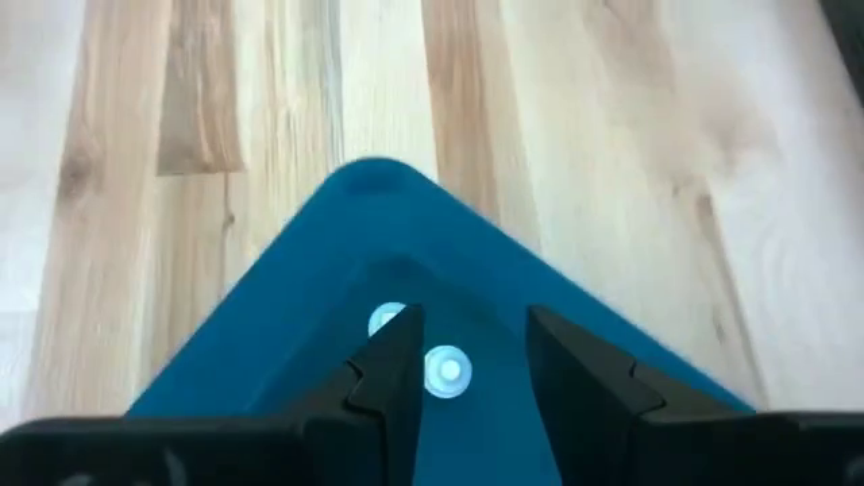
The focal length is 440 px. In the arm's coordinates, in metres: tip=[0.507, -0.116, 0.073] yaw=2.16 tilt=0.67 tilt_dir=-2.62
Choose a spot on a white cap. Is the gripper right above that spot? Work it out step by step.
White cap: at (448, 363)
Going straight down, the gripper lands at: (447, 347)
Error right in the image ≈ -0.003 m
Error up in the image ≈ -0.009 m
Image right, in the arm's axes = (cos(yaw), sin(yaw)) = (cos(2.16), sin(2.16)) = (-0.556, 0.831)
Image up, in the arm's axes = (-sin(yaw), cos(yaw)) = (-0.831, -0.556)
Move = error right × image right + error up × image up = -0.003 × (-0.556, 0.831) + (-0.009) × (-0.831, -0.556) = (0.009, 0.003) m
Target = tip + move = (0.507, -0.116) + (0.009, 0.003) = (0.516, -0.113) m
Distance to move = √(0.009² + 0.003²) = 0.009 m
Lined up (within 0.02 m)? 0.009 < 0.02, so yes
